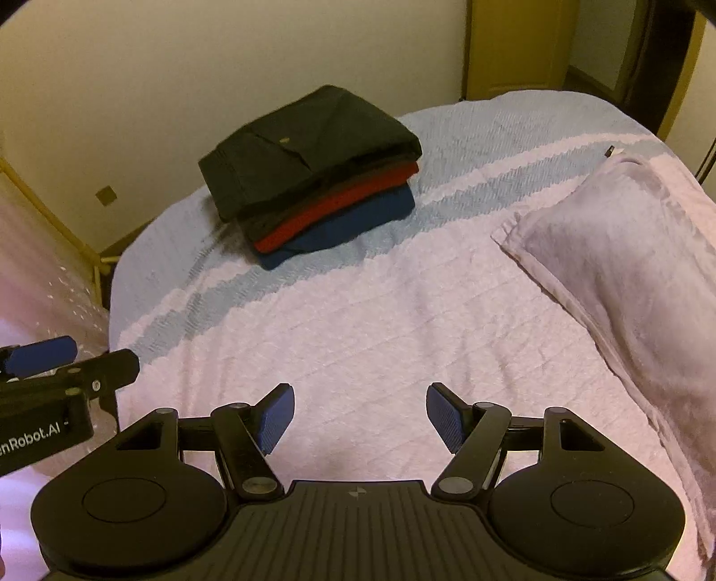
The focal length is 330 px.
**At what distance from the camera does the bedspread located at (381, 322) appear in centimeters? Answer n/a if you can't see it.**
46.1 cm

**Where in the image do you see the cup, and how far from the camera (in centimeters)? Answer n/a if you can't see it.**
n/a

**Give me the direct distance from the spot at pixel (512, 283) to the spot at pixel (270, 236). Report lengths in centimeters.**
36.4 cm

